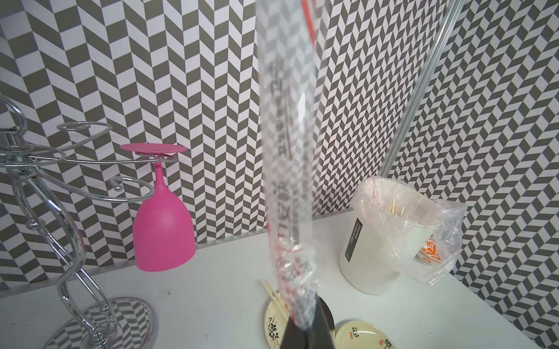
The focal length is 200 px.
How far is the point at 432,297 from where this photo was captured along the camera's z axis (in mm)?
562

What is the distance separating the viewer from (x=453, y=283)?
62.1cm

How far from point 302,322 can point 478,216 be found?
0.80m

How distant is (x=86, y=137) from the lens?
33.4 centimetres

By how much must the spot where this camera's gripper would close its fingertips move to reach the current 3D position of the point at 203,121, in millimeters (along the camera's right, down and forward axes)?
(-199, -183, 320)

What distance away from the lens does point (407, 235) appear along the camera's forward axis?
384mm

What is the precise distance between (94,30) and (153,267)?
0.34m

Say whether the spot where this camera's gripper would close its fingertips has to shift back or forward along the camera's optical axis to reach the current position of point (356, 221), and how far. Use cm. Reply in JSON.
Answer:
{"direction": "forward", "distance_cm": 38.0}

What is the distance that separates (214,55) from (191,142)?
17.0cm

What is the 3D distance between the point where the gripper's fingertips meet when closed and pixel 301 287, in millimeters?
25

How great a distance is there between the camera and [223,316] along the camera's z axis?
413 mm

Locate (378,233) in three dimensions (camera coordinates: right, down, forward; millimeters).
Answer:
(170, 89, 412)

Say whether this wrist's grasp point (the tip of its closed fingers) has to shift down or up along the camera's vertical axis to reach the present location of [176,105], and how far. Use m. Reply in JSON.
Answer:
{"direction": "up", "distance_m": 0.200}

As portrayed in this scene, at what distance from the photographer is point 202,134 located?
42.7 centimetres

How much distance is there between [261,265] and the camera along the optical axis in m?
0.54

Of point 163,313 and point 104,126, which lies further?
point 163,313

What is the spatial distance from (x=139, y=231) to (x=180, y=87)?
0.25 metres

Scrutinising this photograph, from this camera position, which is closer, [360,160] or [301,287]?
[301,287]

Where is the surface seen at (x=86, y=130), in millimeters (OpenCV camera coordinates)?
(-356, -92, 331)

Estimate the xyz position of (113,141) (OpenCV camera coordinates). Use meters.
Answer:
(-0.334, -0.080, 0.354)

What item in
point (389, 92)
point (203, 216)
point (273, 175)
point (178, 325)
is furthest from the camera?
point (389, 92)

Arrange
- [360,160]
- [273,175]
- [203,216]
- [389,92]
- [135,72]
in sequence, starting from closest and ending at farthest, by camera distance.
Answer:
1. [273,175]
2. [135,72]
3. [203,216]
4. [389,92]
5. [360,160]

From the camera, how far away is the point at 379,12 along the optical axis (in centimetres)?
49.2

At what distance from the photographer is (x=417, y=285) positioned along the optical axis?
58.8 cm

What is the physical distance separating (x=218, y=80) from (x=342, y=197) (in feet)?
1.92

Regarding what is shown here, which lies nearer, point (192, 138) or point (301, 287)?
point (301, 287)

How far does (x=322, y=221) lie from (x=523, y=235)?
57.2cm
